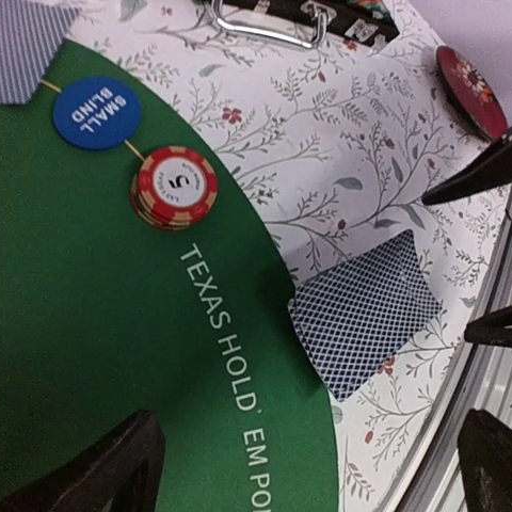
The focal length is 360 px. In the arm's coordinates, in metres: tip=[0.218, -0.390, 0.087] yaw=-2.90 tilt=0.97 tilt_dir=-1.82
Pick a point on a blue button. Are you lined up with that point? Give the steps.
Blue button: at (96, 112)
Where the gripper would land if lowered vertically: (216, 412)
Gap right in the picture ≈ -0.084 m
Gap up in the picture ≈ 0.138 m
Picture right, in the arm's axes = (cos(yaw), sin(yaw)) = (cos(-2.90), sin(-2.90)) = (-0.971, -0.239)
Picture up, in the arm's axes = (-sin(yaw), cos(yaw)) = (0.239, -0.971)
Move = gap right · picture right + gap up · picture up = -0.084 · (-0.971, -0.239) + 0.138 · (0.239, -0.971) = (0.115, -0.114) m
Target = tip + move = (0.218, -0.390) + (0.115, -0.114) = (0.333, -0.504) m
Distance to move = √(0.115² + (-0.114)²) = 0.162 m
Lined up (within 0.02 m)? 0.162 ≥ 0.02, so no
